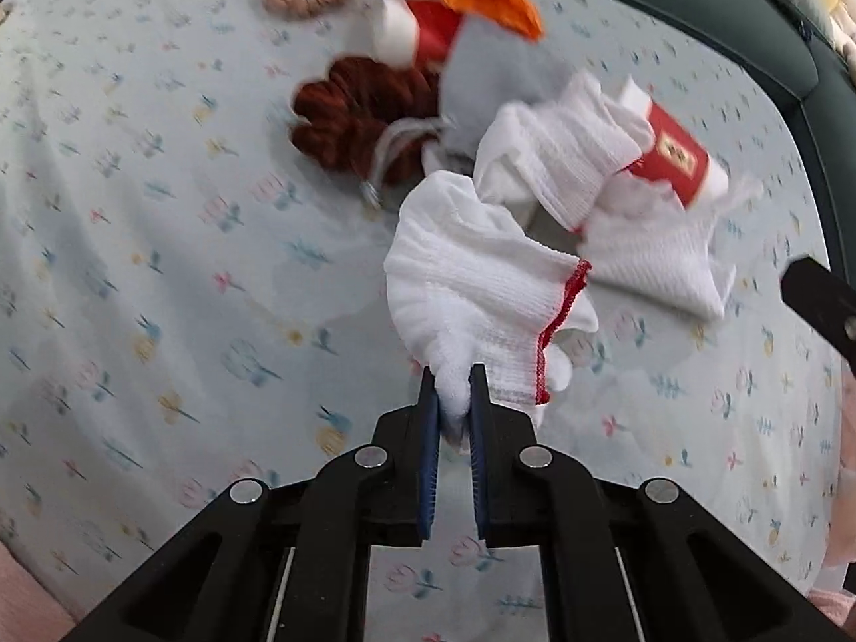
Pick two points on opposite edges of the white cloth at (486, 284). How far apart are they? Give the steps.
True size: about 8.3 cm
Opposite edges: (435, 173), (541, 403)
Apparent size = sqrt((541 - 435)^2 + (403 - 173)^2) = 253 px
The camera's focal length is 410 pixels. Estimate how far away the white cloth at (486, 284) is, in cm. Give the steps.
Distance = focal length * true size / apparent size = 410 * 8.3 / 253 = 13.5 cm
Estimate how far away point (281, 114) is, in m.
0.204
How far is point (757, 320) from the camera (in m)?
0.221
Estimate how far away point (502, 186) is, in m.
0.170
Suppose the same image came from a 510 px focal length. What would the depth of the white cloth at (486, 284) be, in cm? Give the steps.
Distance = focal length * true size / apparent size = 510 * 8.3 / 253 = 16.7 cm
